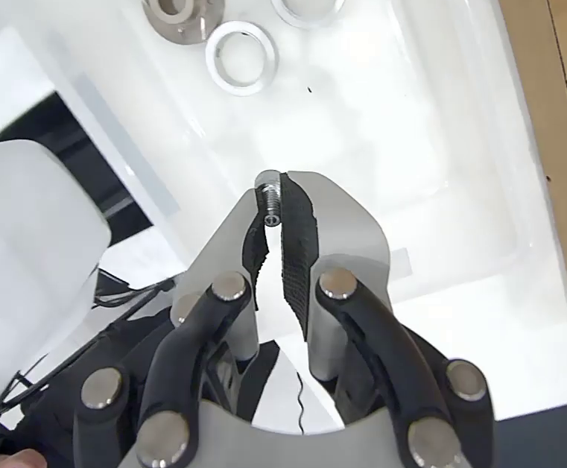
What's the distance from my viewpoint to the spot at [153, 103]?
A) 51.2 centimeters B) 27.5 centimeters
B) 27.5 centimeters
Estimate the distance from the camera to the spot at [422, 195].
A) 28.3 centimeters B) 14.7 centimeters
A) 28.3 centimeters
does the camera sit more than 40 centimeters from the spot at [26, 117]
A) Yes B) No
A) Yes
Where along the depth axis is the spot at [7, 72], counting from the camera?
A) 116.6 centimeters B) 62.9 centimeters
B) 62.9 centimeters
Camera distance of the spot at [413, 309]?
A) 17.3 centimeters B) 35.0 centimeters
B) 35.0 centimeters
